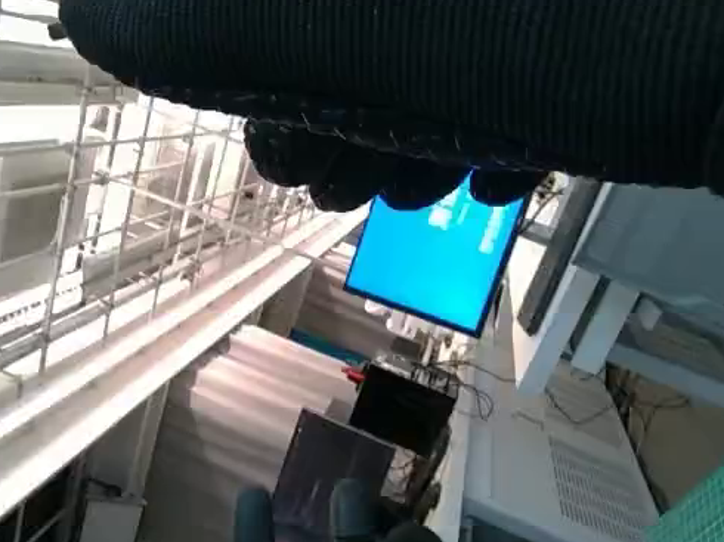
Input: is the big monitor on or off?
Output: It's switched on.
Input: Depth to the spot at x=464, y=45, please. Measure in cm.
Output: 5.8
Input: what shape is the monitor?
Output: The monitor is rectangular.
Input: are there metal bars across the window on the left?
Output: Yes, there are metal bars across the window.
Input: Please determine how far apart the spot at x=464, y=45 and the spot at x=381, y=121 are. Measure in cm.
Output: 1.2
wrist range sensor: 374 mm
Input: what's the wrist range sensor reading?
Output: 374 mm
